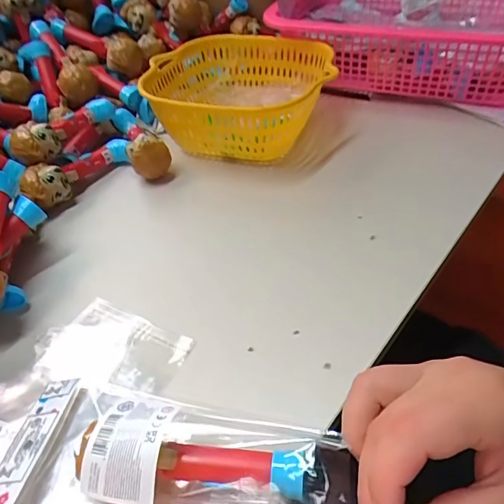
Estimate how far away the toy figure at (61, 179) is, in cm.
46.7
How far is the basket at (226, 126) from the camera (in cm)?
52.6
